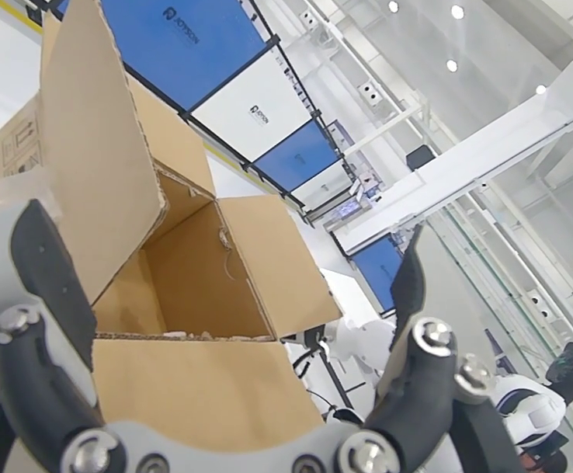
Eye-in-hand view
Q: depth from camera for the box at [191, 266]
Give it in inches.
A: Close to 21.5 inches.
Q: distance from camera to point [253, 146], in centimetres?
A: Looks like 399.3 centimetres.
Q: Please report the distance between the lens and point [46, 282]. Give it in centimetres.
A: 8.5 centimetres or so.
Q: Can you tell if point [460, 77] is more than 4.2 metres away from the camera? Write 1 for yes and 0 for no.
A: 1
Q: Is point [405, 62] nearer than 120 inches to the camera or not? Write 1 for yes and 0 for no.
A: 0
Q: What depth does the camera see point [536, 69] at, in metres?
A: It's about 5.075 metres away.
